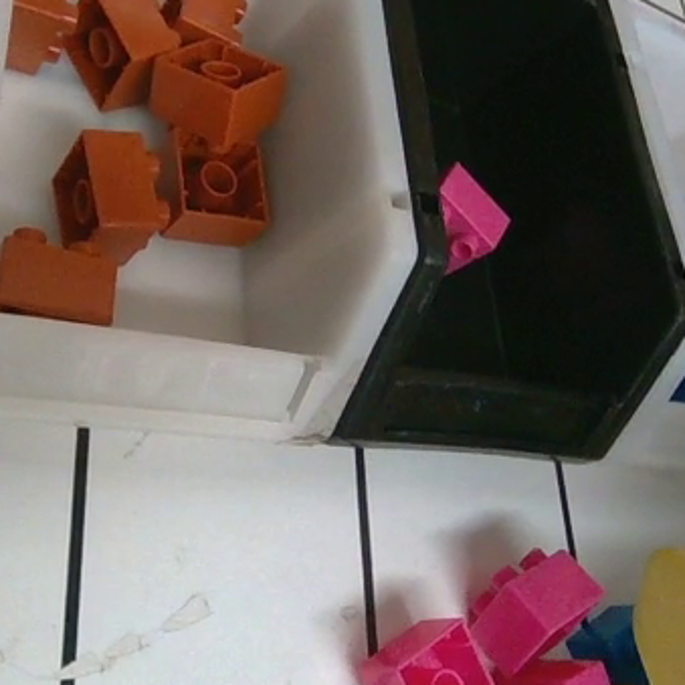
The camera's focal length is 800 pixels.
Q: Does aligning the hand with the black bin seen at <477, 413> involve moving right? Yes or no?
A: yes
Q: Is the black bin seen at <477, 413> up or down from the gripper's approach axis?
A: down
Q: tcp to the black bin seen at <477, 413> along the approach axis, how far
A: 14.5 cm
